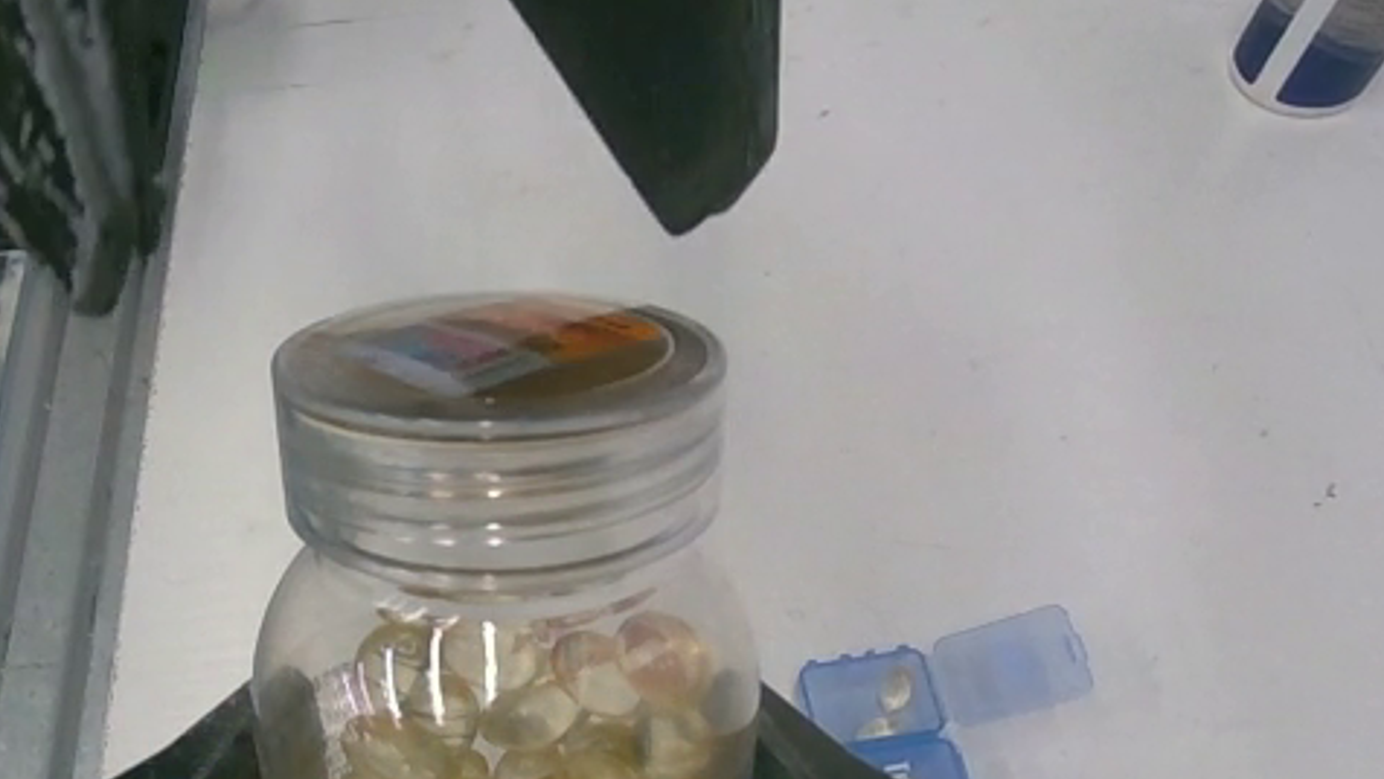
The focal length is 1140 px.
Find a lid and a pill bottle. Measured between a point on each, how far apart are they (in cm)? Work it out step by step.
Lid: at (498, 434), depth ≈ 8.4 cm
Pill bottle: at (510, 672), depth ≈ 9.2 cm
Gap across the image ≈ 1.8 cm
Depth gap = 9.2 − 8.4 = 0.8 cm
Distance = √(gap across the image² + depth gap²) = √(1.8² + 0.8²) = 2.0 cm
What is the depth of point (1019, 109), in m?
0.46
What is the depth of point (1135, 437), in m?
0.39
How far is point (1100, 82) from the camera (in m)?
0.47
